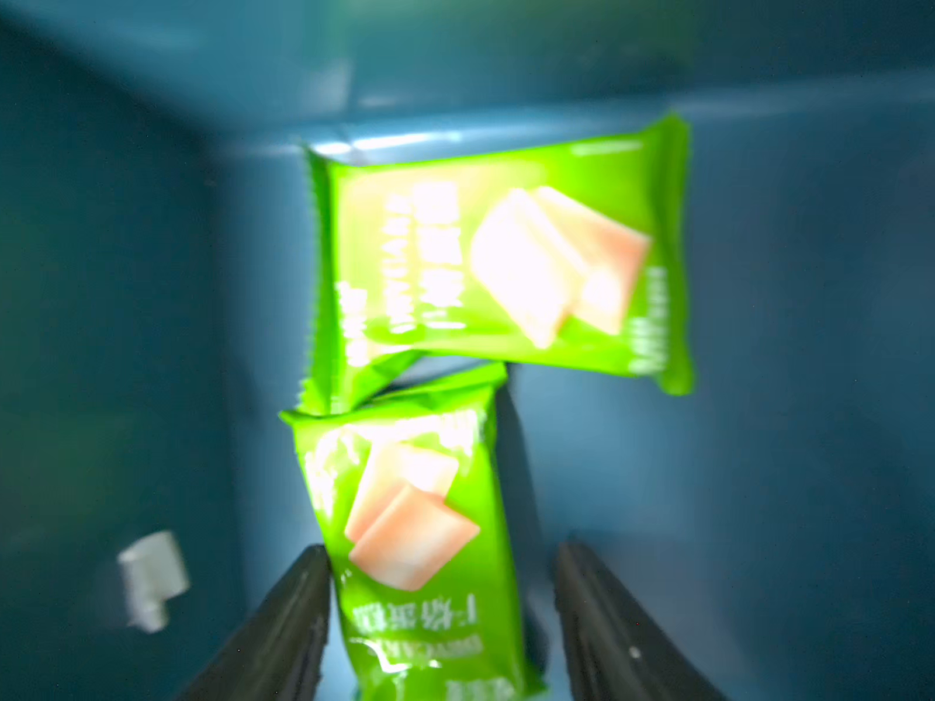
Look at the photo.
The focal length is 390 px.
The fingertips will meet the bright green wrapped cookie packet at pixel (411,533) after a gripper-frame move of 0.6 cm to the left, 1.9 cm up and 0.5 cm back.
